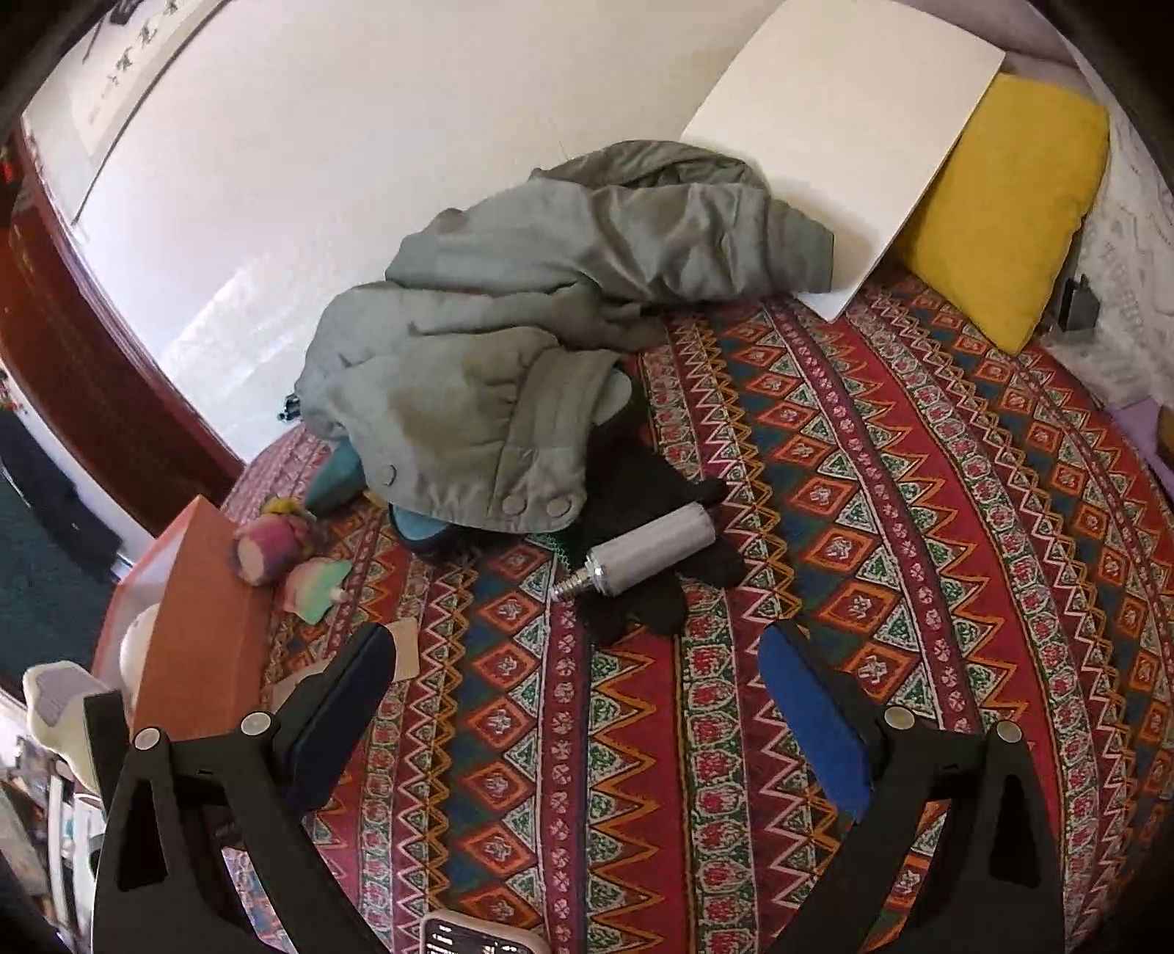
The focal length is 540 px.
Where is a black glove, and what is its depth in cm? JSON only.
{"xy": [661, 586], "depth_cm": 30.6}
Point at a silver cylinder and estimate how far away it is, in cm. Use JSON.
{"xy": [647, 550], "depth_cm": 29.9}
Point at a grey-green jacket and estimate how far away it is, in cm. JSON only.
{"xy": [530, 345], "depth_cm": 41.1}
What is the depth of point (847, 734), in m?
0.066
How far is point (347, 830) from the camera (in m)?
0.272
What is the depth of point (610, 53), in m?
0.491
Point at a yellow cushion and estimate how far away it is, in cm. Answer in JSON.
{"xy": [1005, 213], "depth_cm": 30.3}
